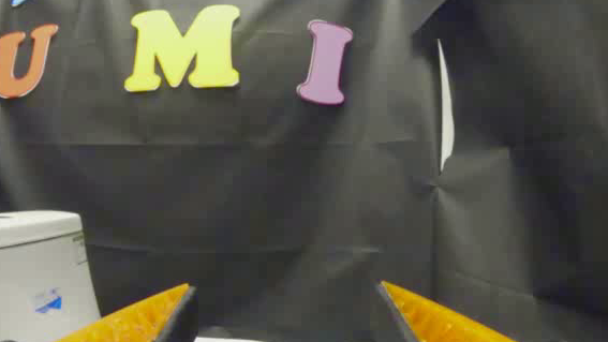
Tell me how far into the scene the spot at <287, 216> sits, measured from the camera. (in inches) It's 43.1 in away.
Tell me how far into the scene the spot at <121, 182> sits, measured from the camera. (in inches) It's 40.1 in away.
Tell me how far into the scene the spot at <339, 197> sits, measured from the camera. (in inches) It's 42.2 in away.
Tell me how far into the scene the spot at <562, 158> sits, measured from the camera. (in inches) It's 19.2 in away.
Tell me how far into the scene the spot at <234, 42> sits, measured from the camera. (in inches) It's 39.9 in away.
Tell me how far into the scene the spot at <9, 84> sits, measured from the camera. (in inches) It's 35.0 in away.
